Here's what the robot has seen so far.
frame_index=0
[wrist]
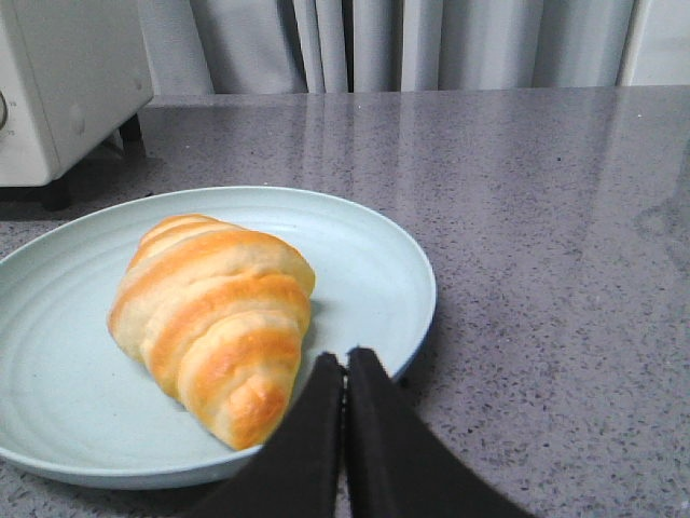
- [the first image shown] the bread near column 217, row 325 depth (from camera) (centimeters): 19.0
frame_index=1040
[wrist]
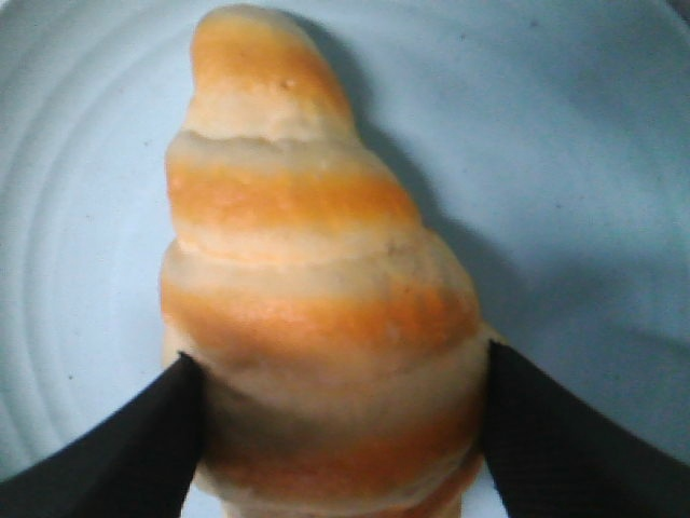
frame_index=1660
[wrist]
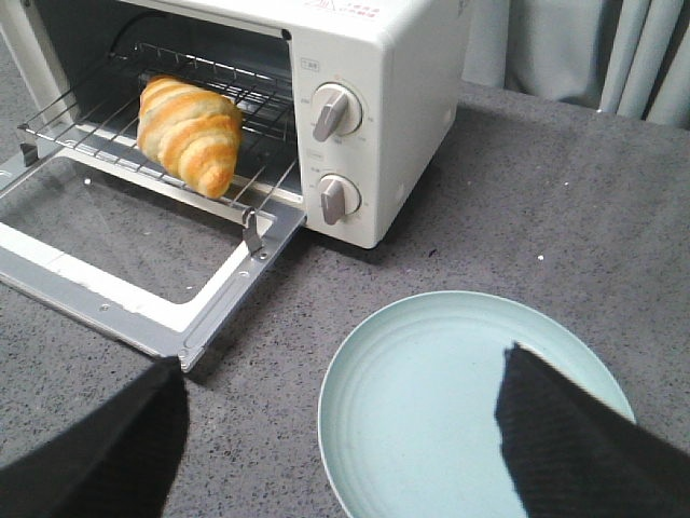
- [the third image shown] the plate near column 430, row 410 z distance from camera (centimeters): 35.9
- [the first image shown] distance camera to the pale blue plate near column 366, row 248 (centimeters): 27.7
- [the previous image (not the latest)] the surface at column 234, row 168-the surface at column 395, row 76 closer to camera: surface at column 234, row 168
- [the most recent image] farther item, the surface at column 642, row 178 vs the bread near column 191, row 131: surface at column 642, row 178
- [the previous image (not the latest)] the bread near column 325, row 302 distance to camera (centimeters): 9.8
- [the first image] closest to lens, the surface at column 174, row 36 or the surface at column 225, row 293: surface at column 225, row 293
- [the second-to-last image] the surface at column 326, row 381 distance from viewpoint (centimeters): 9.7
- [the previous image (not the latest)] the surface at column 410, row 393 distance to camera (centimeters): 9.9
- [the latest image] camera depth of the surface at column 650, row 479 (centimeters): 6.7
